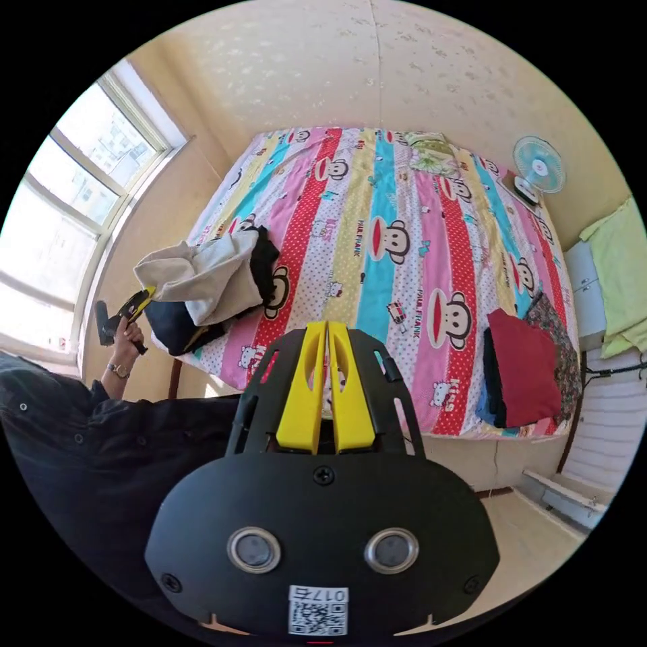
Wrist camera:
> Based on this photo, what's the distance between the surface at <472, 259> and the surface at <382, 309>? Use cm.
50.9
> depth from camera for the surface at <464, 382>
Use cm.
58.0
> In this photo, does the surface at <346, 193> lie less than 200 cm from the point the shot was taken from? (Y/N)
Y
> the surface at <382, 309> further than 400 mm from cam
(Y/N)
Y
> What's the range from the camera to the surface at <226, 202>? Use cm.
91.2
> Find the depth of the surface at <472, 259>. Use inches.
26.1
